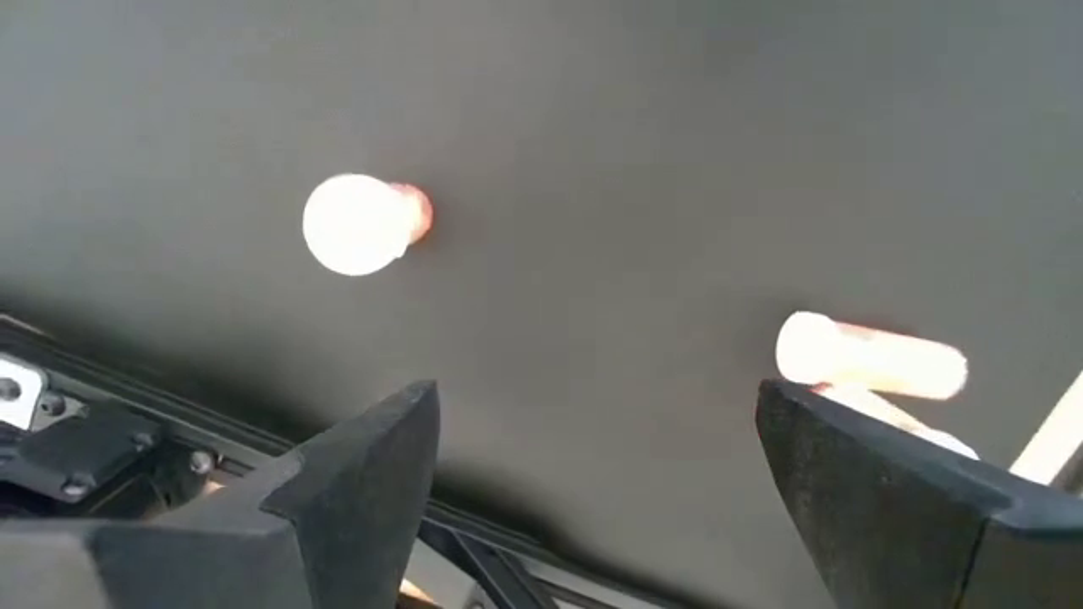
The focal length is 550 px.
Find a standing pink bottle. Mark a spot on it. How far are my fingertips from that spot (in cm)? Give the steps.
Where the fingertips would meet: at (596, 405), depth ≈ 11.0 cm
Standing pink bottle: at (361, 220), depth ≈ 14.4 cm
Ahead = object depth - fingertip depth = 14.4 - 11.0 = 3.4 cm
Right of the fingertips ≈ -5.9 cm
Down from the fingertips ≈ -4.3 cm
Total distance = √(ahead² + right² + down²) = √(3.4² + (-5.9)² + (-4.3)²) = 8.1 cm
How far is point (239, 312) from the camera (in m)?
0.216
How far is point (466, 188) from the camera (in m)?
0.207
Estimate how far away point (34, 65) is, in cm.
19.2
